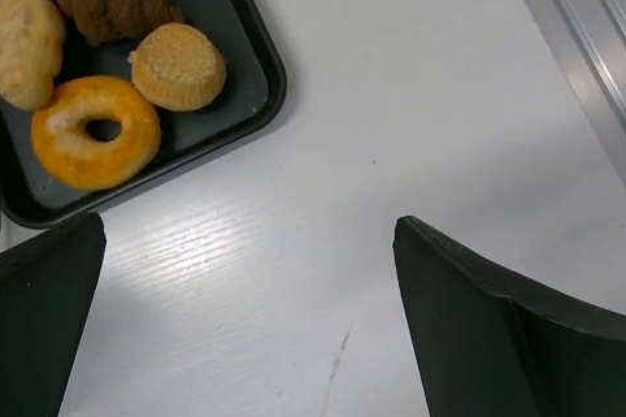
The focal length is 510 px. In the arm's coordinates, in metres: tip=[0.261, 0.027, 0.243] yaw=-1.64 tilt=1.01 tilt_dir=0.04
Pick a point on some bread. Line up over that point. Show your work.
Bread: pixel (178, 68)
Spot straight below the gripper: (315, 227)
Error right in the picture ≈ -0.090 m
Error up in the picture ≈ 0.110 m
Picture right, in the arm's axes = (cos(yaw), sin(yaw)) = (cos(-1.64), sin(-1.64)) = (-0.069, -0.998)
Picture up, in the arm's axes = (-sin(yaw), cos(yaw)) = (0.998, -0.069)
Move = error right × picture right + error up × picture up = -0.090 × (-0.069, -0.998) + 0.110 × (0.998, -0.069) = (0.116, 0.082) m
New position = tip + move = (0.261, 0.027) + (0.116, 0.082) = (0.377, 0.109) m
Length of the move = √(0.116² + 0.082²) = 0.142 m
Lined up before moving (within 0.02 m)? 0.142 ≥ 0.02, so no
